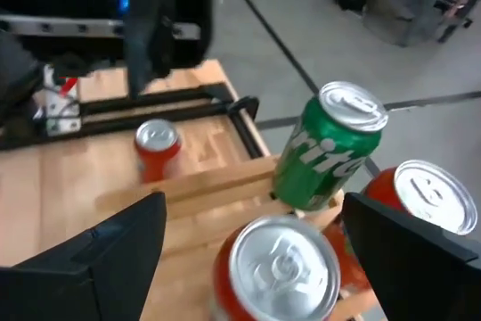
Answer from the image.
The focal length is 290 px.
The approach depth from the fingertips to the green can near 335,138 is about 4 in.
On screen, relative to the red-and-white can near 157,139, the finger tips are lower.
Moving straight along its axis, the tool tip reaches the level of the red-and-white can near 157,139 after 11 in.
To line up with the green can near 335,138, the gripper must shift right.
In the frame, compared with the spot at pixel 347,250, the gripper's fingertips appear higher.
